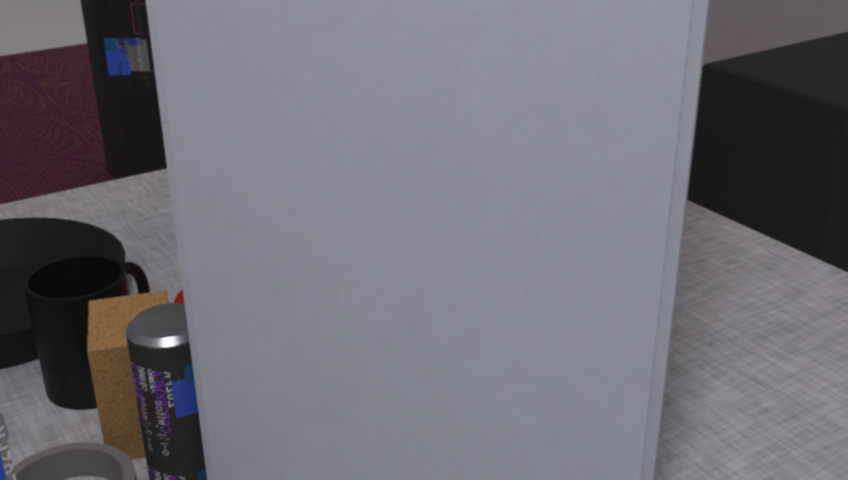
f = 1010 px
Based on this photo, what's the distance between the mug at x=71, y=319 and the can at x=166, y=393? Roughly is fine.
0.15 meters
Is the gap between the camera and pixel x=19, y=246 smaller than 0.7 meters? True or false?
false
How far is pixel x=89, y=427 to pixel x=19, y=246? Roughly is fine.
0.31 meters
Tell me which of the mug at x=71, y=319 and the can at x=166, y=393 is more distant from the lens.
the mug
